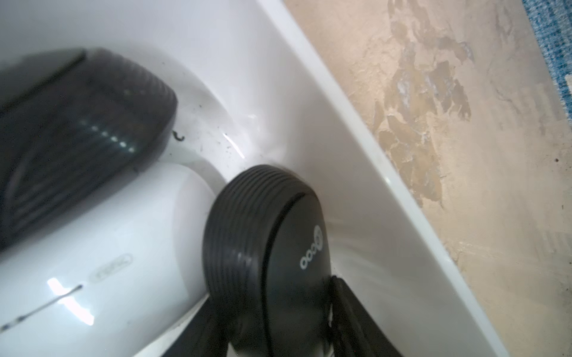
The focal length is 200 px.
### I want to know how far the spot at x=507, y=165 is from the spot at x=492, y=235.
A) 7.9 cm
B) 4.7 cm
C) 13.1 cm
A

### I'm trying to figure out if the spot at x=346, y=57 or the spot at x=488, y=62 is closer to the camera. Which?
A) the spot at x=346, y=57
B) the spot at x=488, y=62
A

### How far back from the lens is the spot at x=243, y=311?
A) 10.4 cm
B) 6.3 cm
B

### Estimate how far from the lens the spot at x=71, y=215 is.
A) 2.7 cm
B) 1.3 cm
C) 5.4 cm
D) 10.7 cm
C

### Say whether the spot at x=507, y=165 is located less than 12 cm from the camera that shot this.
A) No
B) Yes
A

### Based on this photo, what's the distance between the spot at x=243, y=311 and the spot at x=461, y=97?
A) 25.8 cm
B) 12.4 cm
A

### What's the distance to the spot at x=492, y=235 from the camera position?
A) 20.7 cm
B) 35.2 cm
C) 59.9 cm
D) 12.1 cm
A

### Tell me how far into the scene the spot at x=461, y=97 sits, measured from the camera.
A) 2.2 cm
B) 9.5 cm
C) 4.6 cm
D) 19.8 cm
D

